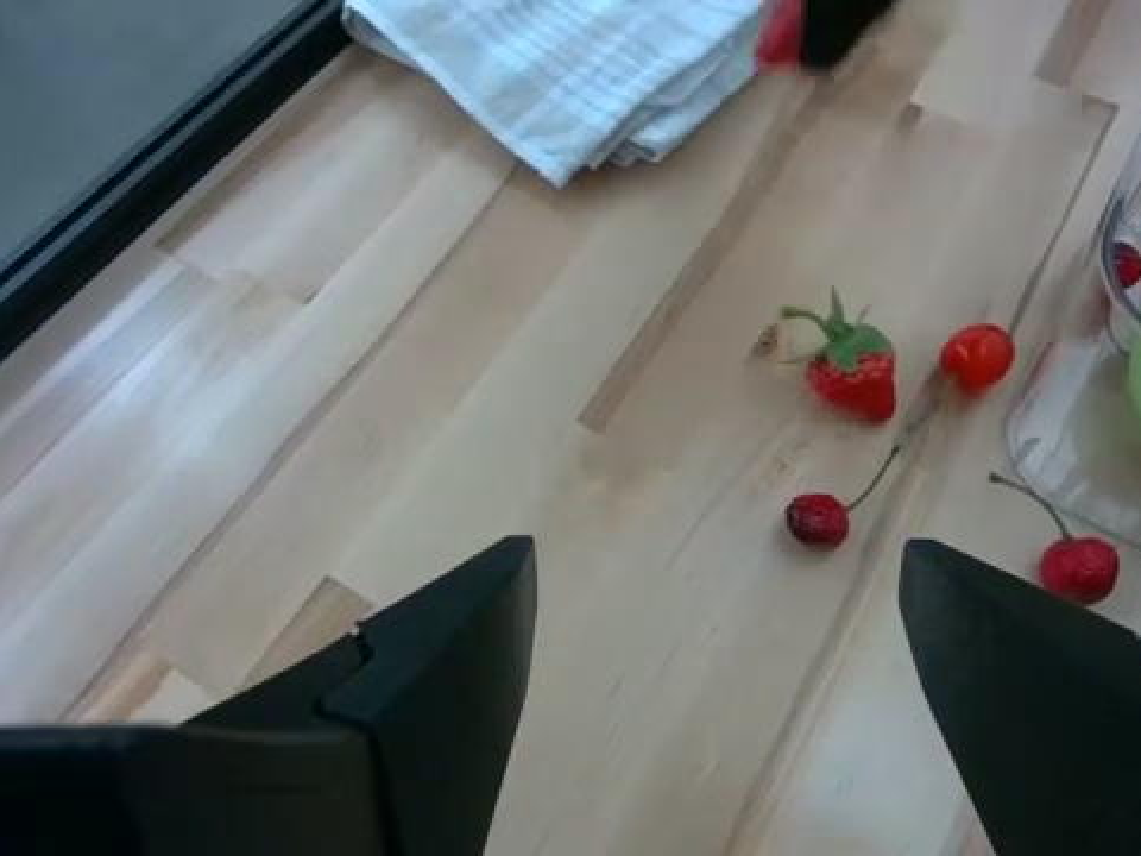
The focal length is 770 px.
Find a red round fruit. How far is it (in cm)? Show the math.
Location: (980, 348)
Edge pixels: (954, 379), (1001, 332)
Apparent size = sqrt((1001 - 954)^2 + (379 - 332)^2) = 66 px
True size ≈ 2.4 cm
Depth = focal length * true size / apparent size = 770 * 2.4 / 66 = 28.0 cm
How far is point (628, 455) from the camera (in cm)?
29.2
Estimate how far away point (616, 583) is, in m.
0.270
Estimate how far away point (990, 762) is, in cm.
8.4
